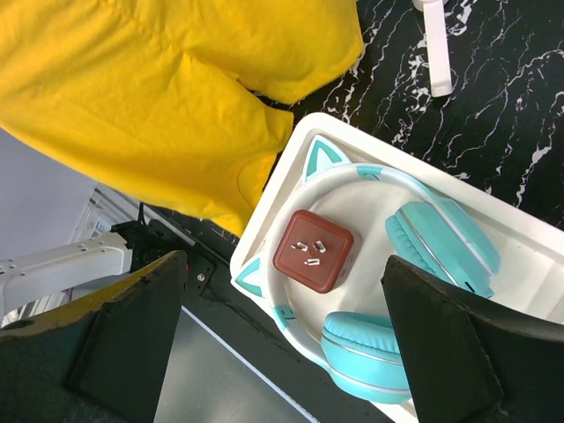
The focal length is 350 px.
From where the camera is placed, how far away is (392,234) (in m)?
0.253

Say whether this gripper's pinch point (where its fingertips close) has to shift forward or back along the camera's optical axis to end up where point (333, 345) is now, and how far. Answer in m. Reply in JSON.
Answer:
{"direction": "forward", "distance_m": 0.109}

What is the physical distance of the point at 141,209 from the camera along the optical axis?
746mm

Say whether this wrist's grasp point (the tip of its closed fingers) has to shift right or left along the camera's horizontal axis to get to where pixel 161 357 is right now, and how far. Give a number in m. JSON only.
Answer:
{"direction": "left", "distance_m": 0.042}

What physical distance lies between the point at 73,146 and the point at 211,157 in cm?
17.9

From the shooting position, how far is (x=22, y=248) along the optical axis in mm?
764

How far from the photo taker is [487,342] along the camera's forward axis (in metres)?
0.072

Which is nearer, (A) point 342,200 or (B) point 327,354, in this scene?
(B) point 327,354

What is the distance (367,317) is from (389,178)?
0.116m

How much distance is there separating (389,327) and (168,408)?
61.3 cm

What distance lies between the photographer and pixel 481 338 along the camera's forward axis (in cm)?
7.4

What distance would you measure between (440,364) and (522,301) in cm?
22.5

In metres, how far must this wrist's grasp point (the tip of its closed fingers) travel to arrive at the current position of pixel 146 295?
0.059

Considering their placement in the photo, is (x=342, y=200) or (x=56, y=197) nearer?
(x=342, y=200)

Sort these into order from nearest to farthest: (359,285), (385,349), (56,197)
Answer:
(385,349) → (359,285) → (56,197)

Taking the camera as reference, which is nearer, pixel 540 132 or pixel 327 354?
pixel 327 354

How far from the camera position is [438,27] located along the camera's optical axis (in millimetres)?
536

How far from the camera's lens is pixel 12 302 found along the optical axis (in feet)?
1.455

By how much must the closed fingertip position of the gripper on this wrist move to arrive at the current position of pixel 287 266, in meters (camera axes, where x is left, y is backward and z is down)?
(-0.004, -0.140, 0.024)

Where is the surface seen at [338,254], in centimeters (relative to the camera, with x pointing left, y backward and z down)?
(-4.2, -27.5, 3.1)

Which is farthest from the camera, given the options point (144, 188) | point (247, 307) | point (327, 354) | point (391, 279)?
point (247, 307)

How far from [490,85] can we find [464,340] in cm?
55.8

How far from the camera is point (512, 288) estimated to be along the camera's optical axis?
0.888 feet

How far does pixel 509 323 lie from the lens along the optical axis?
0.244ft

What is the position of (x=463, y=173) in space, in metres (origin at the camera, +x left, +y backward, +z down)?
(-0.268, -0.517, -0.063)

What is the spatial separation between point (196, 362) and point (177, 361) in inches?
1.80

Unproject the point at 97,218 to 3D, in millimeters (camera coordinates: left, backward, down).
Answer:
(455, -829, 7)
